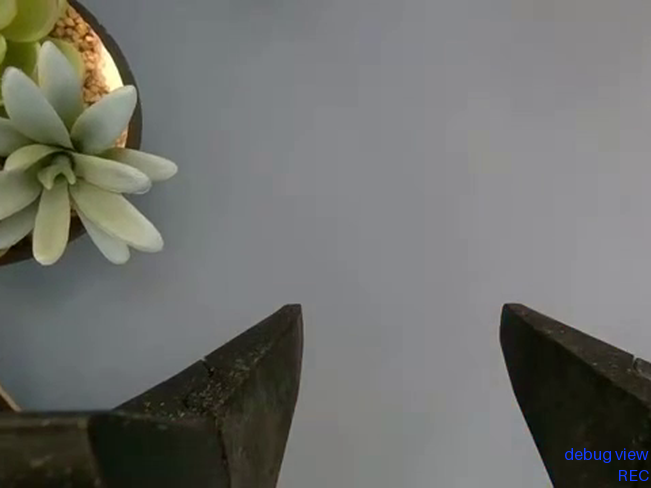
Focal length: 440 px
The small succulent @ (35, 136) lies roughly 11.2 centimetres from the fingertips.
